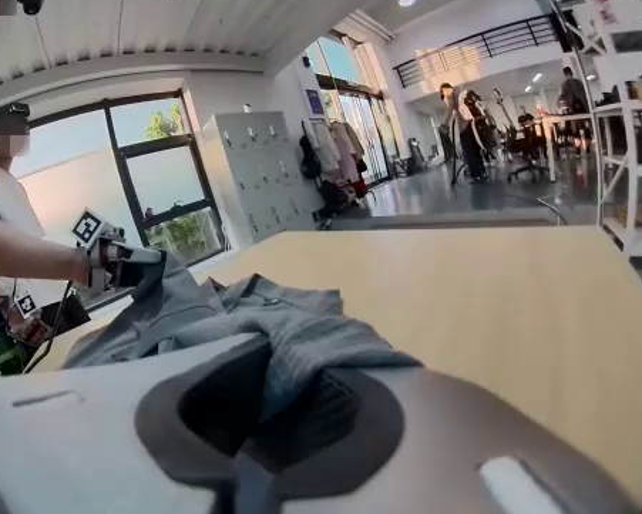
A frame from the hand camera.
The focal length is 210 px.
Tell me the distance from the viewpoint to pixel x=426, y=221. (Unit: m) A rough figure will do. 2.25 m.
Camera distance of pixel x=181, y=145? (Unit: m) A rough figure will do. 1.99 m.
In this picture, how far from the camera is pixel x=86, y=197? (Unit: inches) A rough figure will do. 53 in.
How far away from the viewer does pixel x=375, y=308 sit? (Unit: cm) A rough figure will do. 32 cm.
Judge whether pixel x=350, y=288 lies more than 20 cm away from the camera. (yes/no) Yes.
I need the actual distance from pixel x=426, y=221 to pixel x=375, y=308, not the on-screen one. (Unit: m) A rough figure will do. 2.24 m.
